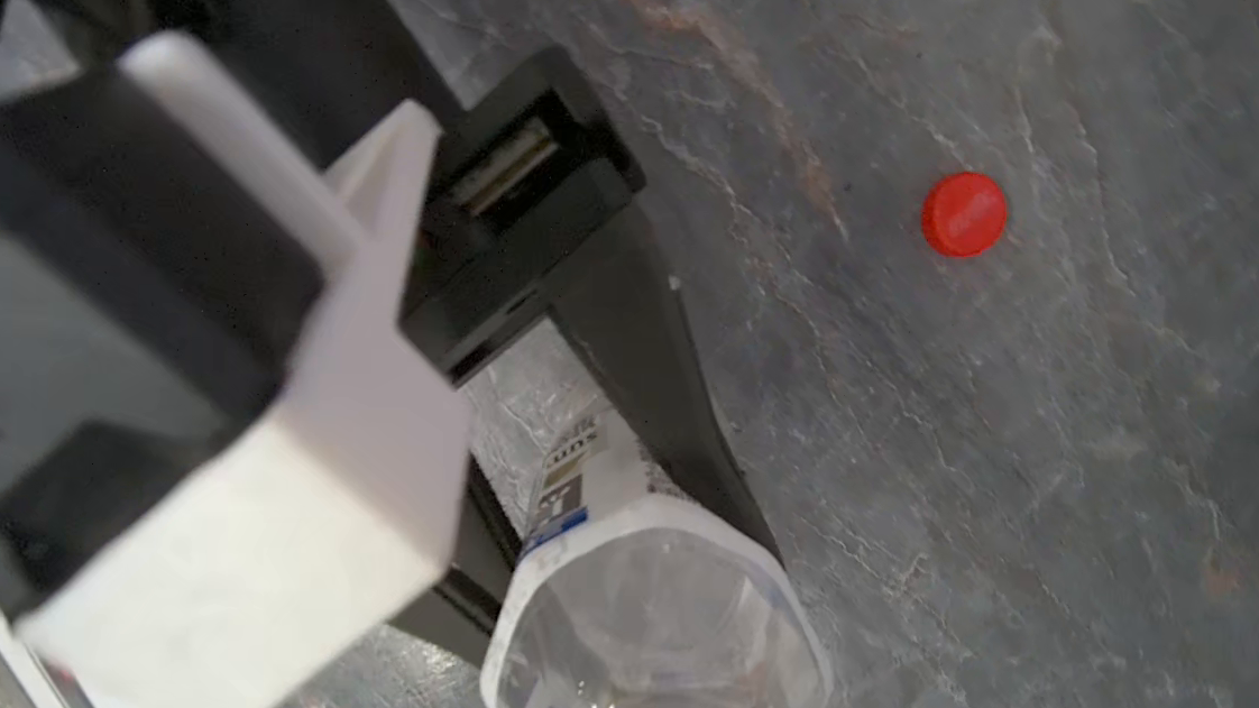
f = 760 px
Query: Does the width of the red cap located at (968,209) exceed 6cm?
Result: nope
